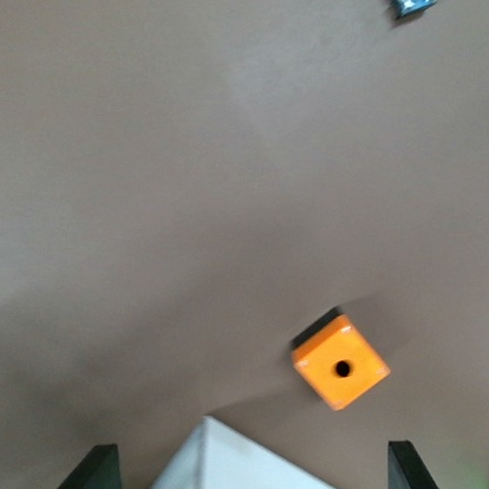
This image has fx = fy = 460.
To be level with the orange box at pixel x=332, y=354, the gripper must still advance 12.7 inches.
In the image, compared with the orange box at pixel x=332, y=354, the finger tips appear lower.
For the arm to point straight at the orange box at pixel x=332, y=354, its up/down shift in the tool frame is 2.1 inches down.
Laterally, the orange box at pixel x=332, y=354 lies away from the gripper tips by 2.6 inches right.
